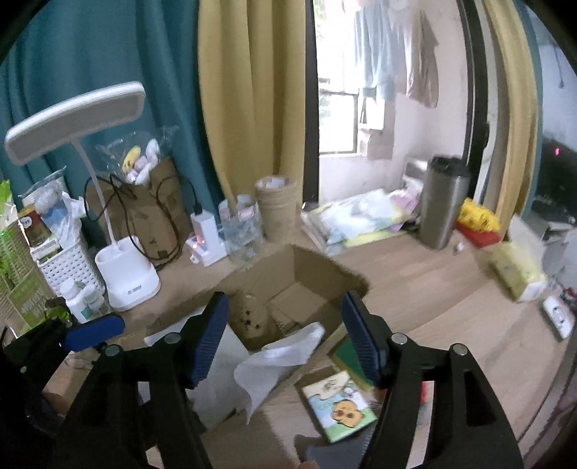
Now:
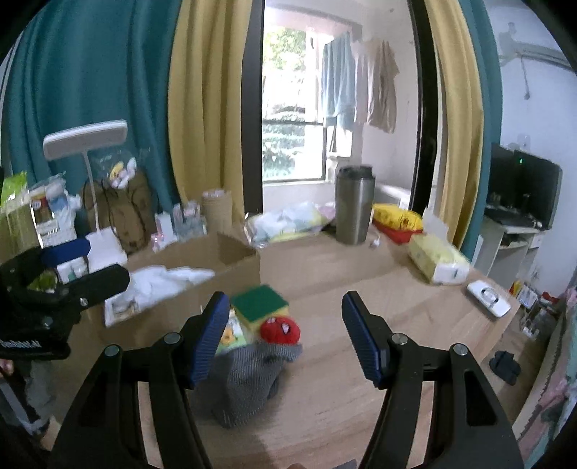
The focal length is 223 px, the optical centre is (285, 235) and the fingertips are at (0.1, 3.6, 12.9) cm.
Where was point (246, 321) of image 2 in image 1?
[363, 383]
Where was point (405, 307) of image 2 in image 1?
[501, 332]
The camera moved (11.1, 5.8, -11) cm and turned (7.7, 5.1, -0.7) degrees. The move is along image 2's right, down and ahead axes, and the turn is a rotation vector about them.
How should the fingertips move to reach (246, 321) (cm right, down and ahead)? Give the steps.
Match in image 1: (363, 383)
Lens distortion: too large to triangulate
Depth ≈ 27.3 cm
Right of the camera ≈ -5.1 cm
Down from the camera ≈ 11.3 cm
Offset = (right, down, depth) - fingertips = (-5.1, 11.3, 27.3) - (0.1, 3.6, 12.9) = (-5.2, 7.7, 14.4) cm
Would closing now pinch that exact spot? no
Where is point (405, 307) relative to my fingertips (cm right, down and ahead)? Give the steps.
Match in image 1: (501, 332)
Lens distortion: too large to triangulate
Depth ≈ 29.8 cm
Right of the camera ≈ 18.6 cm
Down from the camera ≈ 11.1 cm
Offset = (right, down, depth) - fingertips = (18.6, 11.1, 29.8) - (0.1, 3.6, 12.9) = (18.5, 7.5, 16.9) cm
Would closing now pinch that exact spot? no
